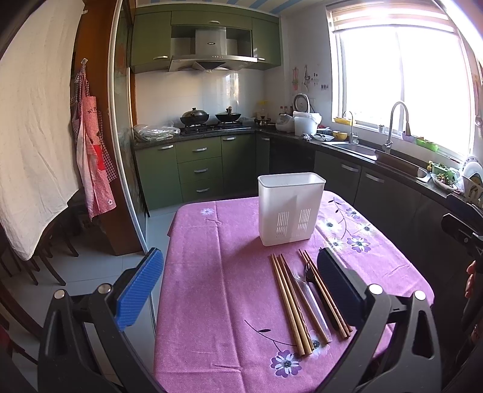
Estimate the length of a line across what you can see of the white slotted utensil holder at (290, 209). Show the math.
Real size ~ 16.5 cm
Opposite edges: (291, 173), (292, 242)
Size in pixels = sqrt((292 - 291)**2 + (242 - 173)**2) = 69 px
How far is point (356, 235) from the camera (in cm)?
43.9
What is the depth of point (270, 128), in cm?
190.7
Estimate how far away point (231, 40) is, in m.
1.808
